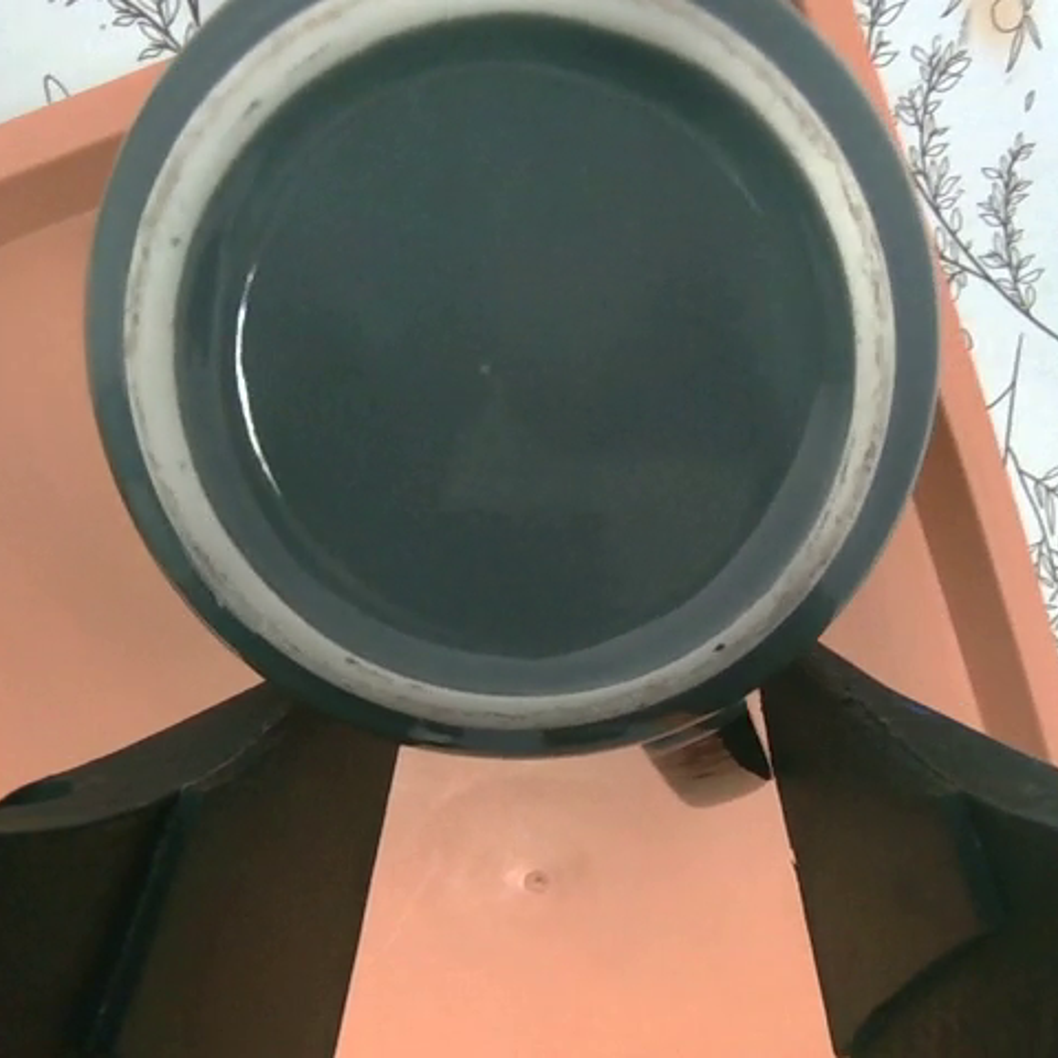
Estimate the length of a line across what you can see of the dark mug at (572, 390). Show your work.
Actual span ≈ 8.6 cm
Opposite edges: (93, 390), (935, 390)
Apparent span = 935 - 93 = 842 px
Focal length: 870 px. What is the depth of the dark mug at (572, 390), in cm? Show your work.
Distance = focal length × actual span / apparent span = 870 × 8.6 / 842 = 8.9 cm
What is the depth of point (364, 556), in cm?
9.1
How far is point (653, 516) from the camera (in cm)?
9.2
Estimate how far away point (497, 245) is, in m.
0.087
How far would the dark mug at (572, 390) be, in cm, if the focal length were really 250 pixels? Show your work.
Distance = focal length × actual span / apparent span = 250 × 8.6 / 842 = 2.6 cm
